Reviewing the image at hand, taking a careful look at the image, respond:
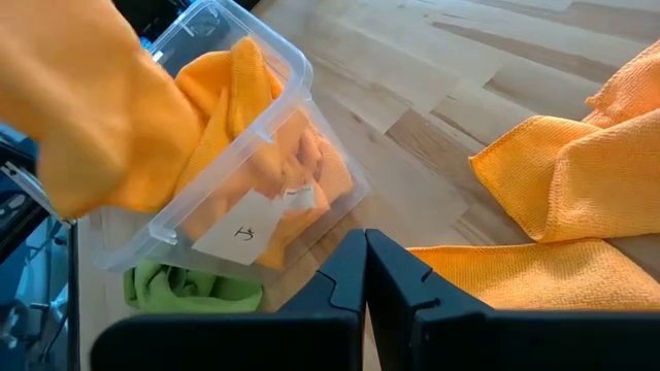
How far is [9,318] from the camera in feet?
5.335

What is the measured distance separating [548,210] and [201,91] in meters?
0.279

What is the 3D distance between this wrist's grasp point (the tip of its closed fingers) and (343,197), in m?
0.187

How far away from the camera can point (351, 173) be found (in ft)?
0.928

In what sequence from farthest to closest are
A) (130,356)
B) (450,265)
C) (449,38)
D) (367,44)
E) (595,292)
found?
(367,44) > (449,38) > (450,265) > (595,292) > (130,356)

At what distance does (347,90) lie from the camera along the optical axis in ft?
1.310

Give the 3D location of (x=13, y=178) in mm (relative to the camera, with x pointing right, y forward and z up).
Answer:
(-565, 581, 14)

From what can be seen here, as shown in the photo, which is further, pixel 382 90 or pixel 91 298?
pixel 91 298

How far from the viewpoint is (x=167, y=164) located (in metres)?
0.248

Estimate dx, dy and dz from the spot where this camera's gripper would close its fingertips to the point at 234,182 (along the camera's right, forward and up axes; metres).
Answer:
(-0.074, 0.100, 0.021)

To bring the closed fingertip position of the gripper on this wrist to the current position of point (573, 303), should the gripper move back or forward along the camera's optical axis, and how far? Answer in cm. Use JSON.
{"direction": "forward", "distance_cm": 8.1}

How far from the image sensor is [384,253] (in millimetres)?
86

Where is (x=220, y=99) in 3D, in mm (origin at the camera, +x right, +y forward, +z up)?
(-95, 274, 72)

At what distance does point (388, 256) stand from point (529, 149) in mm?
211

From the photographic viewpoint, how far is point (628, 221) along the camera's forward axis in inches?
7.78

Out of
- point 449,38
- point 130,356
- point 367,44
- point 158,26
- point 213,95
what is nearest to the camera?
point 130,356

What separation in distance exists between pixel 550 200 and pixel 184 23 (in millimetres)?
376

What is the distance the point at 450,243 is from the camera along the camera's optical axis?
258mm

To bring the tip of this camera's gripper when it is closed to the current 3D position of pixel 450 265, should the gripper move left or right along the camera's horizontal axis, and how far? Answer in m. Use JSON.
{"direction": "right", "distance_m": 0.073}

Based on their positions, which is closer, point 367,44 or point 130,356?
point 130,356

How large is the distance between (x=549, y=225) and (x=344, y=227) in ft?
0.533

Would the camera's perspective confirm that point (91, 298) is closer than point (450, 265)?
No

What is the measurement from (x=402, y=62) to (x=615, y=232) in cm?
26.0

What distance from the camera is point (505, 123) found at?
0.282m

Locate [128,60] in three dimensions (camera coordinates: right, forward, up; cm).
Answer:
(-12.9, 20.5, 7.8)

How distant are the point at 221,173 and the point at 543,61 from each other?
28.6 cm

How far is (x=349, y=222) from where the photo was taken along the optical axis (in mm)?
313
